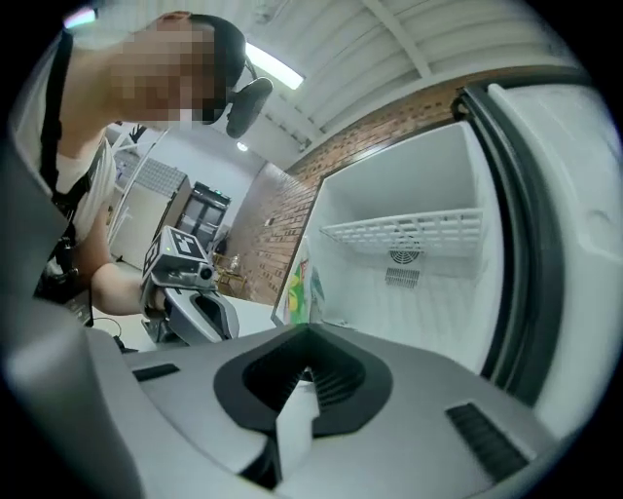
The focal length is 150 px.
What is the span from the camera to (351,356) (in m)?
0.064

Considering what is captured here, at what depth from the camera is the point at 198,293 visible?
174 millimetres

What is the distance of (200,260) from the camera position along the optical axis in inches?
7.83

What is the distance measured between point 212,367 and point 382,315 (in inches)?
14.73

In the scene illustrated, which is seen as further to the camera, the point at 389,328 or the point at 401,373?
the point at 389,328

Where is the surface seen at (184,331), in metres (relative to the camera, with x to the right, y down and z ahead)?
(-0.141, 0.095, 0.124)

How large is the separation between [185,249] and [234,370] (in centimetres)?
21.6

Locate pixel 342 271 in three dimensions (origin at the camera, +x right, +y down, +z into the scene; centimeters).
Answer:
(9.6, 6.9, 42.2)

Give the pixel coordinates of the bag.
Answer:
(300, 285)

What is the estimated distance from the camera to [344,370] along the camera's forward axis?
0.067m

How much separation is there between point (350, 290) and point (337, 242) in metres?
0.152

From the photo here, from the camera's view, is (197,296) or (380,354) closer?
(380,354)

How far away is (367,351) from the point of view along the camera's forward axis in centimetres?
6.4

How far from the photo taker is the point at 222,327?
0.142m

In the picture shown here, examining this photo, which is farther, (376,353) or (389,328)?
(389,328)

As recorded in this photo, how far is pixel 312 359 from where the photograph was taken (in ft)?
0.306

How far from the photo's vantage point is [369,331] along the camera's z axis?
1.086ft

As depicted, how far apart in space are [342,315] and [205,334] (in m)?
0.364
